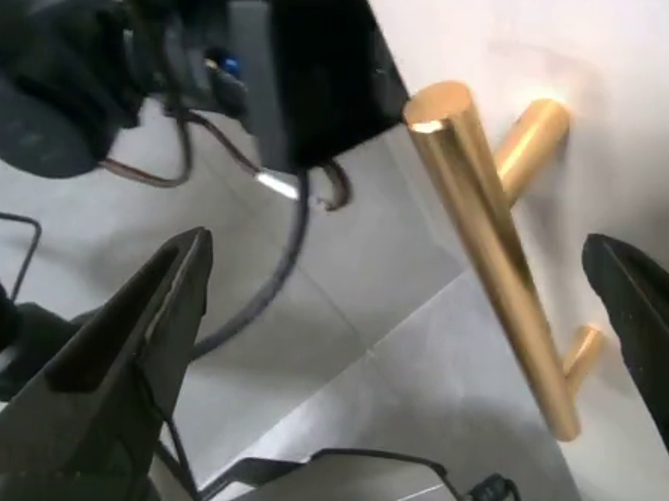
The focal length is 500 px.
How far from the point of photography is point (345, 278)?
77.8cm

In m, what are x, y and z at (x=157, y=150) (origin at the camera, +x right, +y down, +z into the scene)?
(-0.198, -0.113, 0.575)

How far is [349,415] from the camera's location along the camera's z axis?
33.82 inches

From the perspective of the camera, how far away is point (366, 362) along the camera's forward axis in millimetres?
896

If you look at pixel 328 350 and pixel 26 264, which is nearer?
pixel 26 264

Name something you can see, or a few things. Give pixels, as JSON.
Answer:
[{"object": "handle", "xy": [499, 258]}]

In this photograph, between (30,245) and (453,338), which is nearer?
(30,245)

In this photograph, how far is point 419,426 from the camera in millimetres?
783

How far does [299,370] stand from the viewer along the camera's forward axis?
0.850m

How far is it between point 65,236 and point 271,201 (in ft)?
0.787

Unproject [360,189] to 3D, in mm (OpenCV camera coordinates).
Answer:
(37, -86, 701)

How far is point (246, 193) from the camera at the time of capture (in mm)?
639

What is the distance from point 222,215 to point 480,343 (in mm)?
468

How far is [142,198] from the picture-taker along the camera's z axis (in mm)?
594

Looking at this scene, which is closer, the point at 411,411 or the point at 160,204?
the point at 160,204

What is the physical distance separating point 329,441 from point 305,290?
0.931ft

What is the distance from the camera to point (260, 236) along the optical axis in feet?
2.231

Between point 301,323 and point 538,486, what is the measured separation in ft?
1.348
